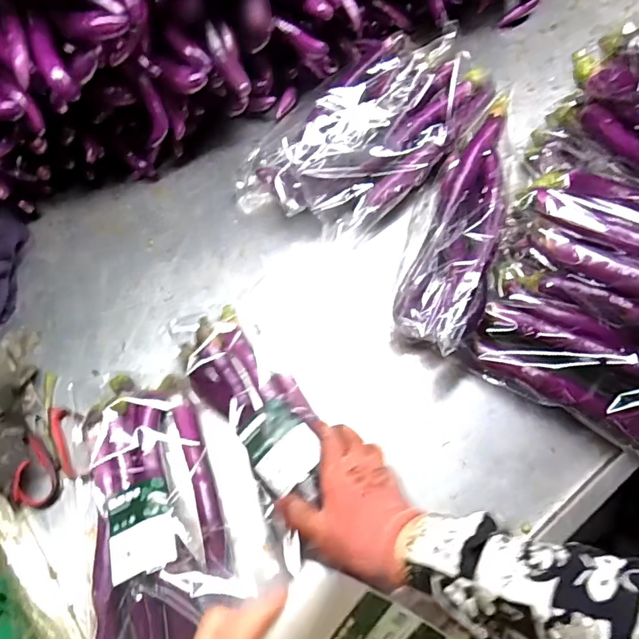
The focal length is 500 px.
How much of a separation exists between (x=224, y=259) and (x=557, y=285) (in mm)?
398

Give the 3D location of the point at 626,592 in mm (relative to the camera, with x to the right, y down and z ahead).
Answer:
(194, 173, 316)

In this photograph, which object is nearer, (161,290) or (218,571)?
(218,571)

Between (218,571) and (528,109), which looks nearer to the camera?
(218,571)

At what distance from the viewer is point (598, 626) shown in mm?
315

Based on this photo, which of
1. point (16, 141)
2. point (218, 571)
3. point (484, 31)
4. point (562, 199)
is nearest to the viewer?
point (218, 571)

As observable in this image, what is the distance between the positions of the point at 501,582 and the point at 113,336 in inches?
19.15

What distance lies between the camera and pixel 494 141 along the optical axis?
60.8 cm

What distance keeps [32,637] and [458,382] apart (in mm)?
499

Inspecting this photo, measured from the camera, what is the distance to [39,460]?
53.3cm

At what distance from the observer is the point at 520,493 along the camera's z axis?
20.21 inches

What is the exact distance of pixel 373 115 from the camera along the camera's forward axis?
2.146 feet

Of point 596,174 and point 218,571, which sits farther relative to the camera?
point 596,174

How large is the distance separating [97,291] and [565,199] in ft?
1.846

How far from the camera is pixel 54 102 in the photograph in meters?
0.549

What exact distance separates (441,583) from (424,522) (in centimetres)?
4.8

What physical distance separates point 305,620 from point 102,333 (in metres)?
0.423

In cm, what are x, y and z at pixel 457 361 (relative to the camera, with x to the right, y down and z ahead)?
(15.7, 4.8, 57.0)

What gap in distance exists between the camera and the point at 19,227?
2.182ft

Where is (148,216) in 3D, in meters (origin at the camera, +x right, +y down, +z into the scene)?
(-0.234, -0.141, 0.683)

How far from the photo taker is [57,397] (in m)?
0.571

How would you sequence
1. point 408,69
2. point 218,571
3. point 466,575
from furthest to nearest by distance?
point 408,69
point 218,571
point 466,575

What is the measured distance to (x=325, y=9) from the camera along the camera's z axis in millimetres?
650
